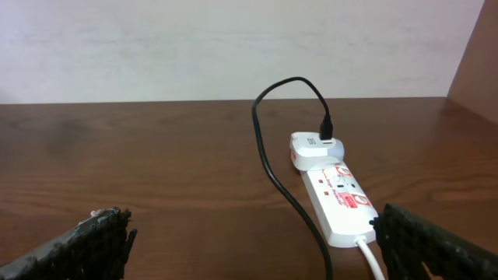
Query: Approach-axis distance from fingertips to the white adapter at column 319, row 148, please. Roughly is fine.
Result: Something like 23 cm.
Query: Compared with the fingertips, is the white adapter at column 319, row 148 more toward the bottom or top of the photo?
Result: The white adapter at column 319, row 148 is nearer the top of the photo than the fingertips.
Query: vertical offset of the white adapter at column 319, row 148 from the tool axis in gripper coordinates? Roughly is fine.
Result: The gripper should go 8 cm down.
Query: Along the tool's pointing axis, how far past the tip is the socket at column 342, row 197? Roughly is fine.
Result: Approx. 18 cm.
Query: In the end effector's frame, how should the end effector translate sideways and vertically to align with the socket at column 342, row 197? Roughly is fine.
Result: It's 12 cm to the right and 12 cm down.
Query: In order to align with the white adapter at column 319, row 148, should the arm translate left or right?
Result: It's right for the white adapter at column 319, row 148.
